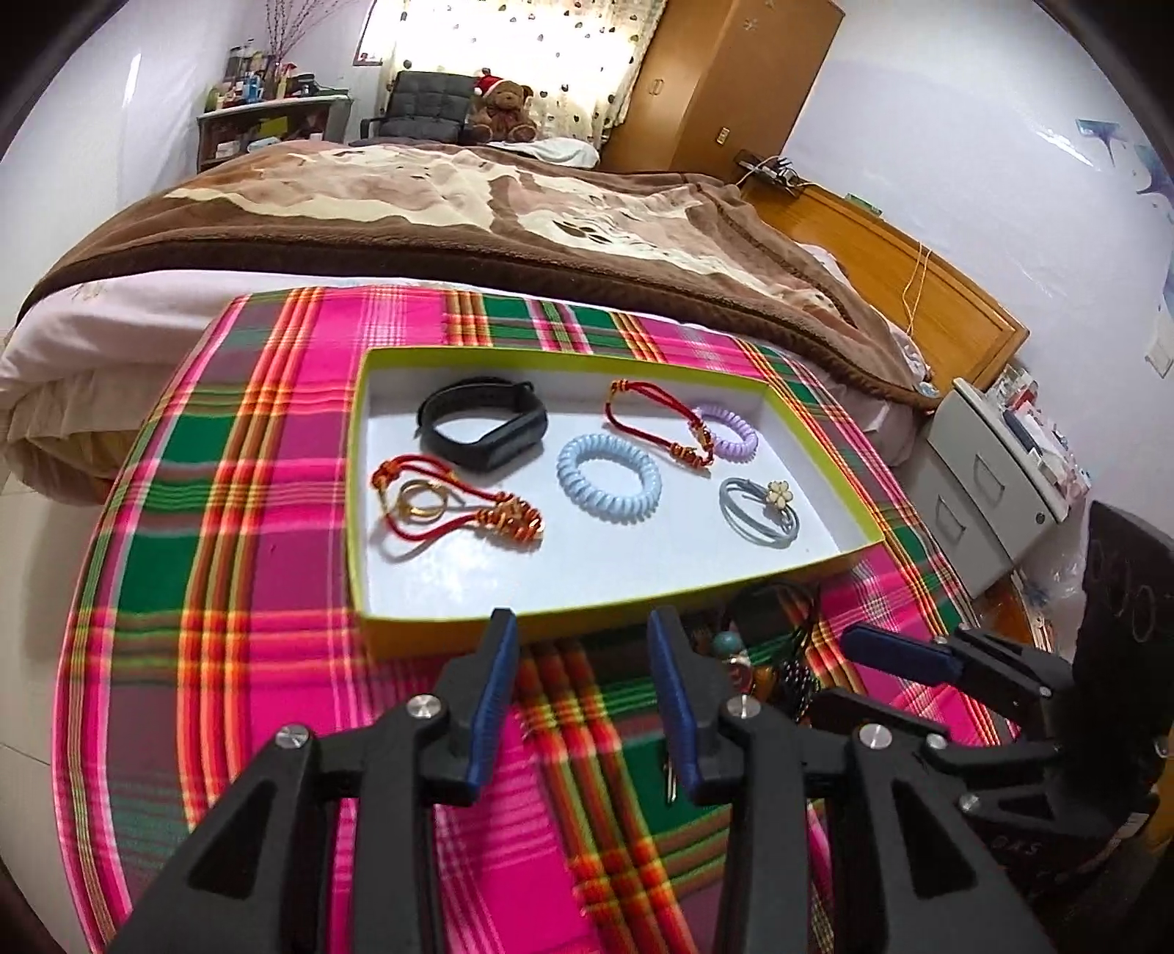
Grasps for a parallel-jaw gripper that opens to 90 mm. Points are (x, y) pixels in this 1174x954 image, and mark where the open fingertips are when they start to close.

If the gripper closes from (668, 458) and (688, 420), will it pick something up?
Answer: Yes

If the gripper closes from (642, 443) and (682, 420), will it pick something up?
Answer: Yes

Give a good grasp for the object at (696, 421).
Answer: [[633, 444], [680, 417]]

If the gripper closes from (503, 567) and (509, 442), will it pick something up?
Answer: No

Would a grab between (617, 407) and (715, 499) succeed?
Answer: No

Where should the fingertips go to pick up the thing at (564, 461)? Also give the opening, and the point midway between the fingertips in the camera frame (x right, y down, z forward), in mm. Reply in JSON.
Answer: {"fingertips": [[537, 487], [668, 473]], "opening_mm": 79, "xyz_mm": [14, -13, 231]}

